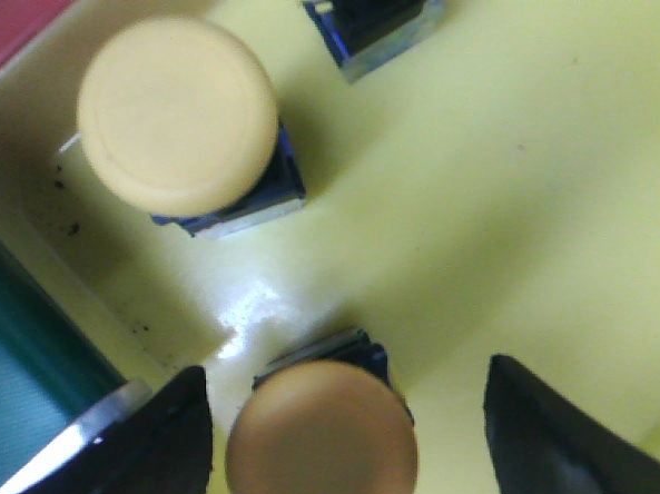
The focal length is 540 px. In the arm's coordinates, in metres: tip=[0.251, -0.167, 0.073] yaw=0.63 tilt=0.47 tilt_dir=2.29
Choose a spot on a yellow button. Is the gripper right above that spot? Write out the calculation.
Yellow button: pixel (178, 121)
Going straight down, the gripper lands at: (355, 403)
Error right in the image ~ -0.032 m
Error up in the image ~ 0.058 m
Image right, in the arm's axes = (cos(yaw), sin(yaw)) = (cos(0.63), sin(0.63)) = (0.808, 0.589)
Image up, in the arm's axes = (-sin(yaw), cos(yaw)) = (-0.589, 0.808)
Move = error right * image right + error up * image up = -0.032 * (0.808, 0.589) + 0.058 * (-0.589, 0.808) = (-0.060, 0.028) m
New position = tip + move = (0.251, -0.167) + (-0.060, 0.028) = (0.191, -0.139) m
Length of the move = sqrt((-0.060)**2 + 0.028**2) = 0.066 m
Lined up (within 0.02 m)? 0.066 >= 0.02, so no
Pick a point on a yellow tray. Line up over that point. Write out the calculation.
Yellow tray: pixel (505, 184)
Going straight down, the gripper lands at: (355, 403)
Error right in the image ~ 0.050 m
Error up in the image ~ 0.062 m
Image right, in the arm's axes = (cos(yaw), sin(yaw)) = (cos(0.63), sin(0.63)) = (0.808, 0.589)
Image up, in the arm's axes = (-sin(yaw), cos(yaw)) = (-0.589, 0.808)
Move = error right * image right + error up * image up = 0.050 * (0.808, 0.589) + 0.062 * (-0.589, 0.808) = (0.004, 0.080) m
New position = tip + move = (0.251, -0.167) + (0.004, 0.080) = (0.255, -0.087) m
Length of the move = sqrt(0.004**2 + 0.080**2) = 0.080 m
Lined up before moving (within 0.02 m)? 0.080 >= 0.02, so no
